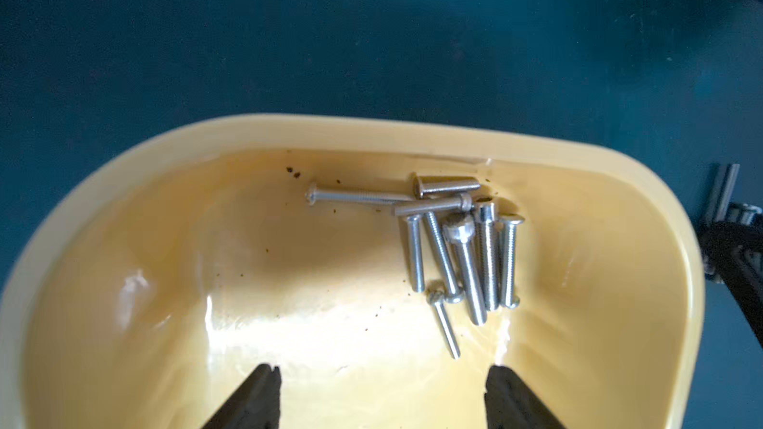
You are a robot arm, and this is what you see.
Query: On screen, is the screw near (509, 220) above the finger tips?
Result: Yes
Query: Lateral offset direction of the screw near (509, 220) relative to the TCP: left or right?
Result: Right
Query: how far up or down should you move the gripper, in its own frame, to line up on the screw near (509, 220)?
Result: 2.1 centimeters up
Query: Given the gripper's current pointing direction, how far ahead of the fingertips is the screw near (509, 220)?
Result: 5.4 centimeters
